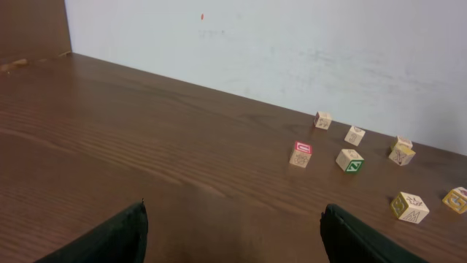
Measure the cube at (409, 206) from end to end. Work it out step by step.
True size ≈ 4.4 cm
Opposite edges: (398, 218), (419, 197)
Apparent size = √((419 - 398)² + (218 - 197)²) = 30 px
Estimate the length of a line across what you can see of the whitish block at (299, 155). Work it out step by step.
True size ≈ 4.1 cm
Opposite edges: (297, 165), (304, 143)
Apparent size = √((304 - 297)² + (165 - 143)²) = 23 px
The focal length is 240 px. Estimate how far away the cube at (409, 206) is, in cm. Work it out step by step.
Depth = focal length · true size / apparent size = 240 · 4.4 / 30 = 35.2 cm
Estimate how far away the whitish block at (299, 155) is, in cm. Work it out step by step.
Depth = focal length · true size / apparent size = 240 · 4.1 / 23 = 42.8 cm
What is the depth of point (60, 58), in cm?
60.6
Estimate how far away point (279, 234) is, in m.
0.294
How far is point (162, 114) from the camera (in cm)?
47.6
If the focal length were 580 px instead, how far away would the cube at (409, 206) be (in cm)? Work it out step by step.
Depth = focal length · true size / apparent size = 580 · 4.4 / 30 = 85.1 cm
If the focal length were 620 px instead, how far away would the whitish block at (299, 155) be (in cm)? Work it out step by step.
Depth = focal length · true size / apparent size = 620 · 4.1 / 23 = 110.5 cm
